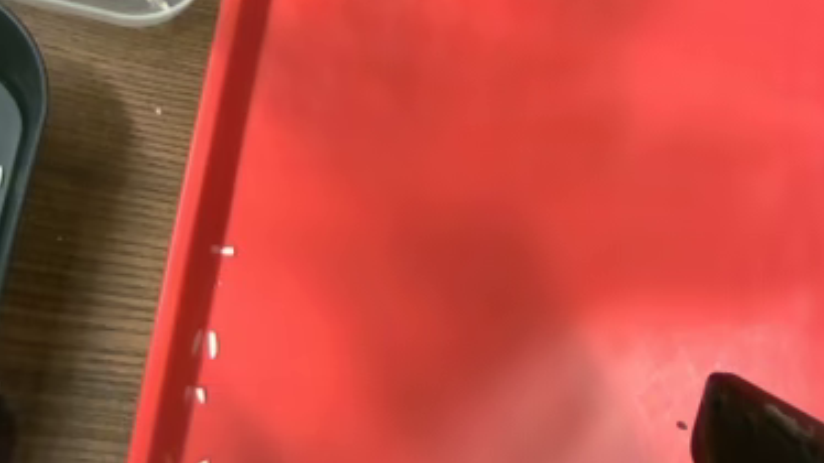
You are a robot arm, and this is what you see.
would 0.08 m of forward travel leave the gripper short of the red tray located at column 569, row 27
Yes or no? Yes.
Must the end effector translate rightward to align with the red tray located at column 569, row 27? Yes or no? Yes.
